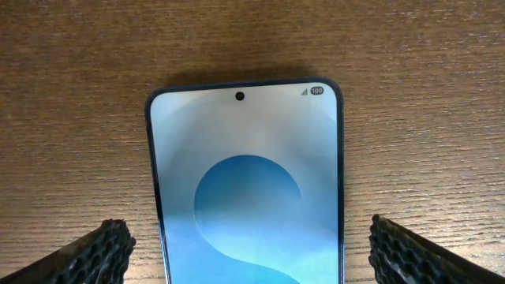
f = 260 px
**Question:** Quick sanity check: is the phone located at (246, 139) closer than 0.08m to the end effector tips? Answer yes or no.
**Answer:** yes

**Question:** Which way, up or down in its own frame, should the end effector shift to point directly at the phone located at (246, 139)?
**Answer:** up

